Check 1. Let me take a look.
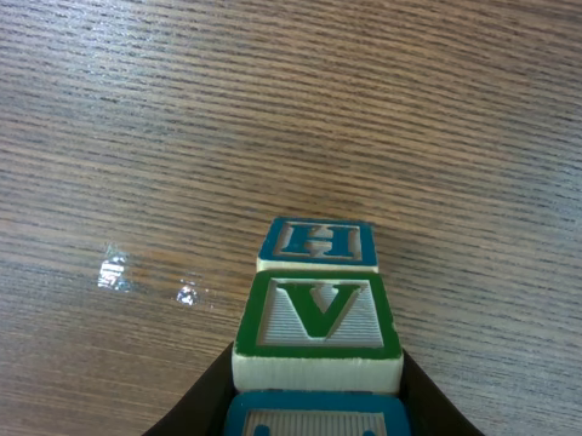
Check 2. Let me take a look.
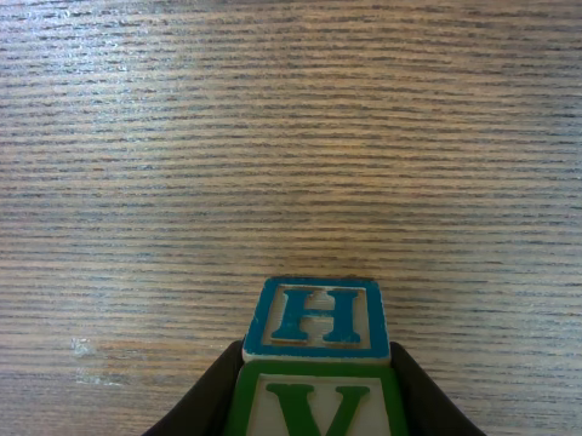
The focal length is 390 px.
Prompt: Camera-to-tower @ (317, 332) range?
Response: 0.084 m

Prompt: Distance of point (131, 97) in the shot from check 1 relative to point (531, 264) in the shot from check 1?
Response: 0.133 m

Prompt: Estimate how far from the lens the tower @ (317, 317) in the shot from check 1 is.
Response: 0.080 m

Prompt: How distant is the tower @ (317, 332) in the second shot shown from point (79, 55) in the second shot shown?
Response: 0.081 m

